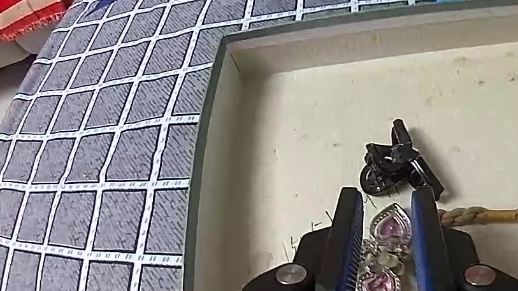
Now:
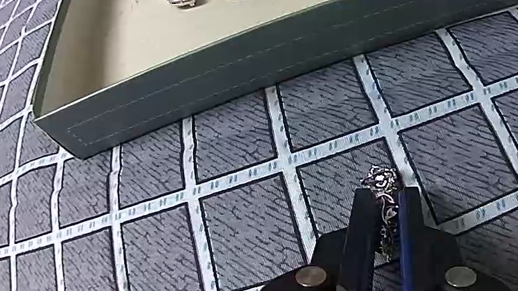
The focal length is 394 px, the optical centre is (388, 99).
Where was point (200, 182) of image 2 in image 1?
out of view
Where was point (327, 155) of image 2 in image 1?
out of view
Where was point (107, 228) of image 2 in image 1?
out of view
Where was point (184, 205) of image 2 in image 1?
out of view
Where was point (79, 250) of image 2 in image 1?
out of view
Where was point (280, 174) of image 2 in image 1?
out of view
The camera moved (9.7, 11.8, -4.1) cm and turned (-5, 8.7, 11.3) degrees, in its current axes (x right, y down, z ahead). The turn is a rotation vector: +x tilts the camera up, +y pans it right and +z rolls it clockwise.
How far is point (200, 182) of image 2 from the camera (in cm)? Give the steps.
Match in image 1: out of view, so can't triangulate
Estimated depth ≈ 13.5 cm
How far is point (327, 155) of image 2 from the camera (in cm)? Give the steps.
Match in image 1: out of view, so can't triangulate
Estimated depth ≈ 14.1 cm
